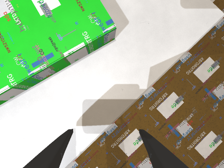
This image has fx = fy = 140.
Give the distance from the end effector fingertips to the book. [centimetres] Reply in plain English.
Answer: The separation between the fingertips and the book measures 11.3 centimeters.
